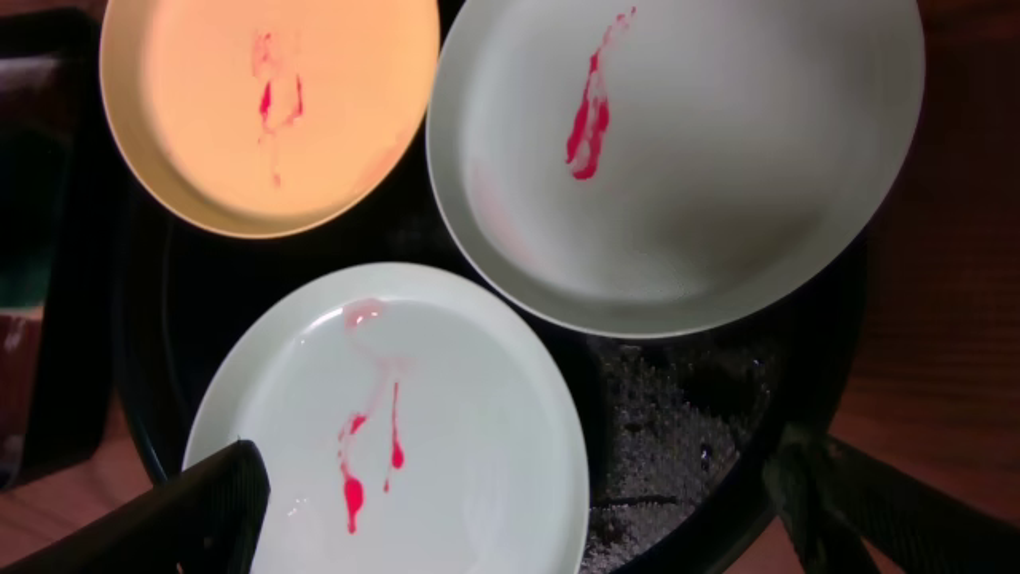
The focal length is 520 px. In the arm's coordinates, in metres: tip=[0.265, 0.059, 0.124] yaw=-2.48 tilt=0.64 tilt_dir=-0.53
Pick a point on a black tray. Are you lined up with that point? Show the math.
Black tray: at (686, 416)
Spot straight below the gripper: (581, 421)
Gap right in the image ≈ 0.040 m
Gap up in the image ≈ 0.001 m
Image right, in the arm's axes = (cos(yaw), sin(yaw)) = (cos(-2.48), sin(-2.48)) = (-0.789, -0.614)
Image up, in the arm's axes = (-sin(yaw), cos(yaw)) = (0.614, -0.789)
Move = gap right × image right + gap up × image up = 0.040 × (-0.789, -0.614) + 0.001 × (0.614, -0.789) = (-0.031, -0.025) m
Target = tip + move = (0.265, 0.059) + (-0.031, -0.025) = (0.234, 0.034) m
Length of the move = √((-0.031)² + (-0.025)²) = 0.040 m
Lined up (within 0.02 m)? 0.040 ≥ 0.02, so no
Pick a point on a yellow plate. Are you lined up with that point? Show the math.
Yellow plate: at (262, 104)
Spot straight below the gripper: (581, 421)
Gap right in the image ≈ -0.160 m
Gap up in the image ≈ 0.151 m
Image right, in the arm's axes = (cos(yaw), sin(yaw)) = (cos(-2.48), sin(-2.48)) = (-0.789, -0.614)
Image up, in the arm's axes = (-sin(yaw), cos(yaw)) = (0.614, -0.789)
Move = gap right × image right + gap up × image up = -0.160 × (-0.789, -0.614) + 0.151 × (0.614, -0.789) = (0.219, -0.021) m
Target = tip + move = (0.265, 0.059) + (0.219, -0.021) = (0.484, 0.038) m
Length of the move = √(0.219² + (-0.021)²) = 0.220 m
Lined up (within 0.02 m)? 0.220 ≥ 0.02, so no
